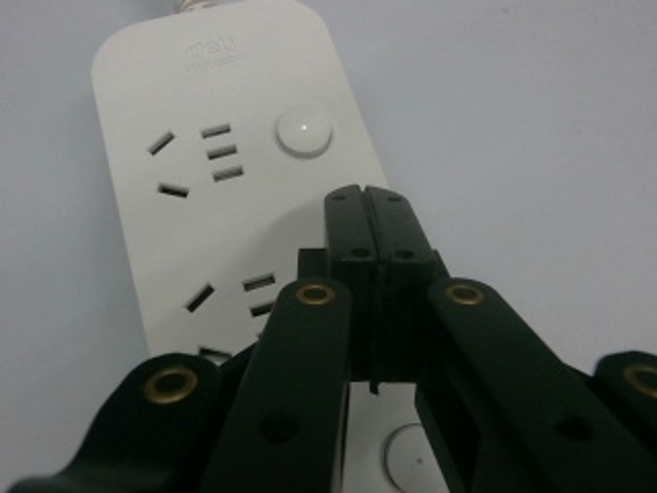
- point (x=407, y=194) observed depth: 15.2 cm
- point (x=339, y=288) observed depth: 7.8 cm
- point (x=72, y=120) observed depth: 14.8 cm
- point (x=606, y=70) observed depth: 17.1 cm
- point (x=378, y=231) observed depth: 9.1 cm
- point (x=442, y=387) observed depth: 7.2 cm
